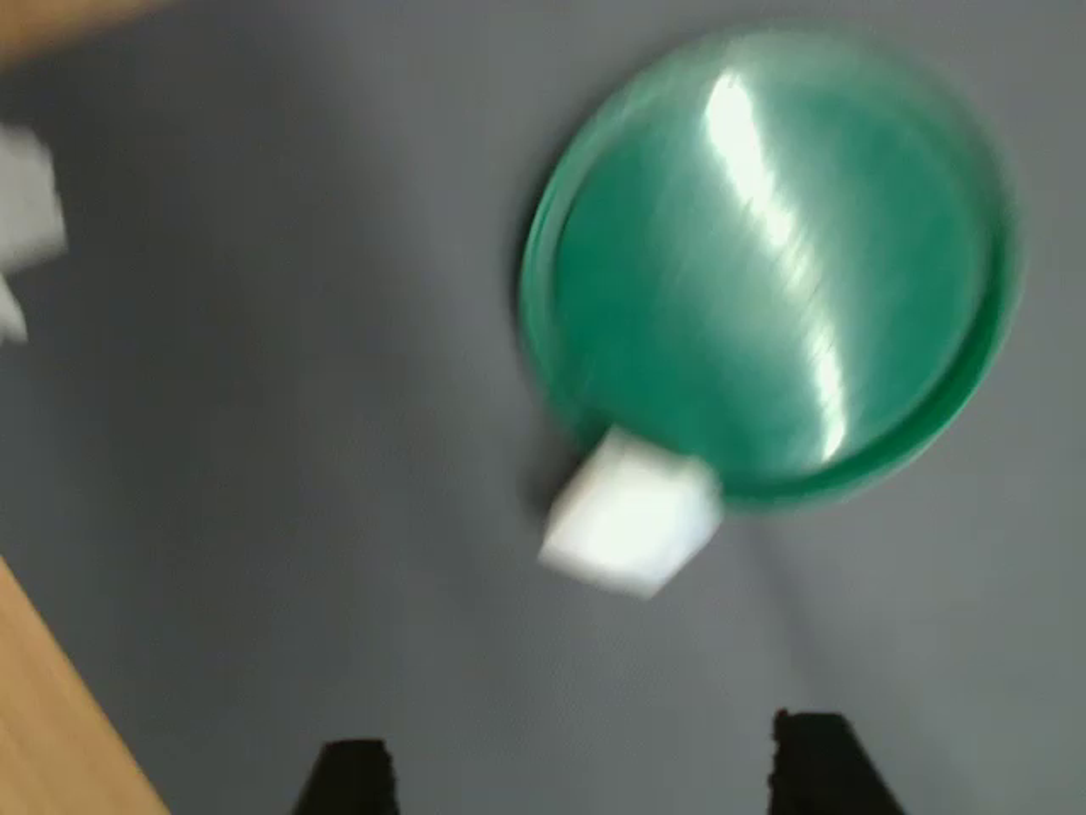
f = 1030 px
What's the actual width across the lid?
1. 139 millimetres 2. 88 millimetres 3. 55 millimetres

2

camera to the terminal distance pls
1. 87 millimetres 2. 185 millimetres

2

